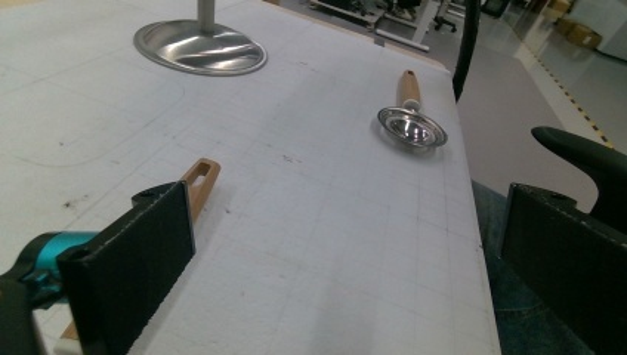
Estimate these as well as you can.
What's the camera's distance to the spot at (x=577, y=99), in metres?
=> Looks like 2.37 m.
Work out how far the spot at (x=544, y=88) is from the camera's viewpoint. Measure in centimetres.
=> I'd estimate 254 cm.
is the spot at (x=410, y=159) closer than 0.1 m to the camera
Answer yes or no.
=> No
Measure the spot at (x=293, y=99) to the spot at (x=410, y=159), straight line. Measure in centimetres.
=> About 13 cm, straight-line.
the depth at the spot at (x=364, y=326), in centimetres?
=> It's roughly 17 cm from the lens.
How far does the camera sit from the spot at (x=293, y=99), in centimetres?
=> Depth: 34 cm.
